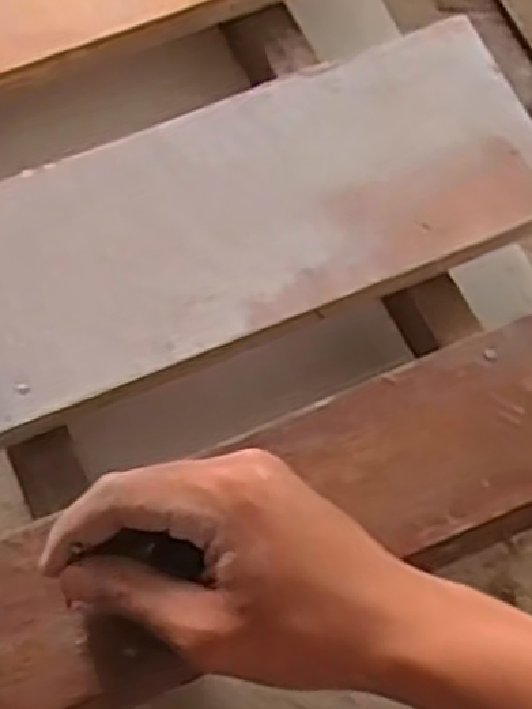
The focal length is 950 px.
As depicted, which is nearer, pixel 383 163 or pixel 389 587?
pixel 389 587

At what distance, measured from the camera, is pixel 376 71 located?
0.469 m

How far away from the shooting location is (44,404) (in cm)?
38.9

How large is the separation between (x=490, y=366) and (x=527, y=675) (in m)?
0.159

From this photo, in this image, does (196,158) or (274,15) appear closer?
(196,158)

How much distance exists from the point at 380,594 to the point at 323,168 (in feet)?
0.705

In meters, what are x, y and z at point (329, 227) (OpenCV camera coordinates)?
(0.027, -0.053, 0.432)

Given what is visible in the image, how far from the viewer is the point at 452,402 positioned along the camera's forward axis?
1.342 ft

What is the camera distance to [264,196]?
1.431 ft

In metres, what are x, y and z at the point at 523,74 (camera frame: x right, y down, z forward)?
(0.194, -0.209, 0.789)

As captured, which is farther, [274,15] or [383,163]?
[274,15]

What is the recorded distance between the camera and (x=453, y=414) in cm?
40.7

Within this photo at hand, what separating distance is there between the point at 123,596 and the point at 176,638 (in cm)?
2.7

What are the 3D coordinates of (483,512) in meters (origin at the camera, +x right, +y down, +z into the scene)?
(0.088, 0.065, 0.389)

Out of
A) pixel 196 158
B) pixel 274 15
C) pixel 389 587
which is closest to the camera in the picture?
pixel 389 587

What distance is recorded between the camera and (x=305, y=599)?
0.299 meters

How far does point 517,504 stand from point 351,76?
8.34 inches

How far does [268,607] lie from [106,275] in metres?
0.172

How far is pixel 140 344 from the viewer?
1.311 ft

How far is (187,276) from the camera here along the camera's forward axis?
0.411 m

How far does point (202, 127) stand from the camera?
17.72 inches

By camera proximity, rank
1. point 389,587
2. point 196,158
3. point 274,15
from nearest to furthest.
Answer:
point 389,587
point 196,158
point 274,15

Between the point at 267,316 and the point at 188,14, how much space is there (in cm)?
16.4
